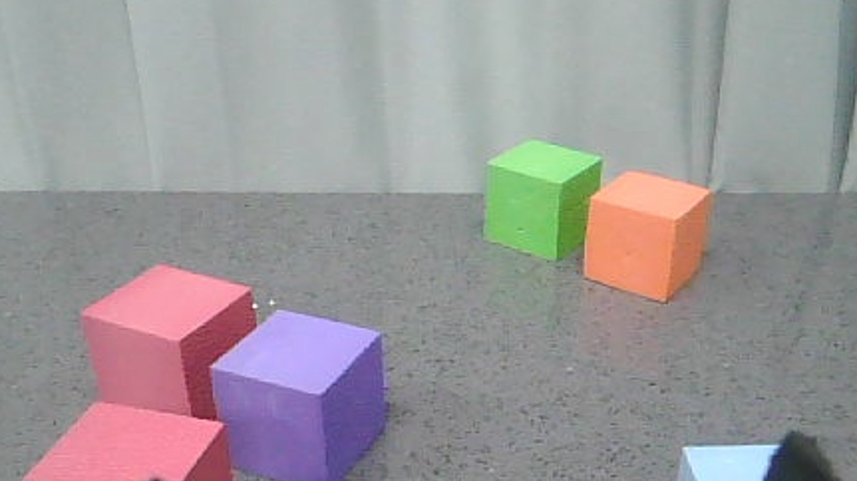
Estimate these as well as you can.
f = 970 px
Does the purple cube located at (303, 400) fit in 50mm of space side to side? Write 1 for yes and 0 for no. 0
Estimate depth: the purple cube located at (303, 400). 17.5in, roughly.
